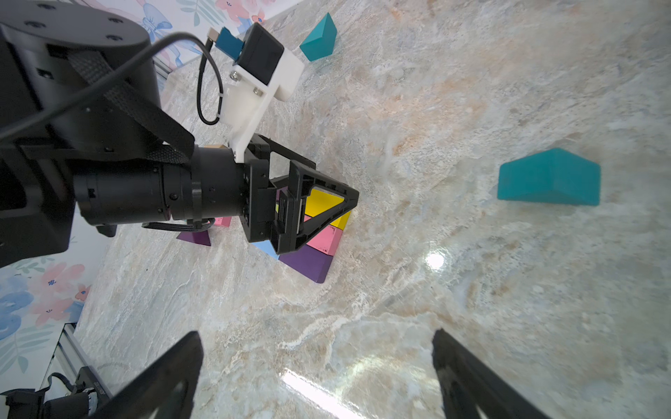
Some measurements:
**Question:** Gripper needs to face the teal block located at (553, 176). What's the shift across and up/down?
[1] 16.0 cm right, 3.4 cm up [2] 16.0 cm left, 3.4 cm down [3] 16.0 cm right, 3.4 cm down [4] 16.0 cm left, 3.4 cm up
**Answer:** [1] 16.0 cm right, 3.4 cm up

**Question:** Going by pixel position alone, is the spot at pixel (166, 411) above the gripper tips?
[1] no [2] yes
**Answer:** [1] no

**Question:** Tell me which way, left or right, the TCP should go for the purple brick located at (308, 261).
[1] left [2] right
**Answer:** [1] left

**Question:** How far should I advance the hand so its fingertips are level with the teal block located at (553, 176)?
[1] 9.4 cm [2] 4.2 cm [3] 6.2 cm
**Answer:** [1] 9.4 cm

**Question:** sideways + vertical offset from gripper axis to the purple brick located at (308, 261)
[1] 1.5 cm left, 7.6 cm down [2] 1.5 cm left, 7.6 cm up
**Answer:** [1] 1.5 cm left, 7.6 cm down

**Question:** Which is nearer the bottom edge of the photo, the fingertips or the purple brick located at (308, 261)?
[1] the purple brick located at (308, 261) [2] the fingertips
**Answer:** [2] the fingertips

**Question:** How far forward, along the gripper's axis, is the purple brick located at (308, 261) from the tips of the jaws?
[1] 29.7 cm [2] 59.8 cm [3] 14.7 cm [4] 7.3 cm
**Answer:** [3] 14.7 cm

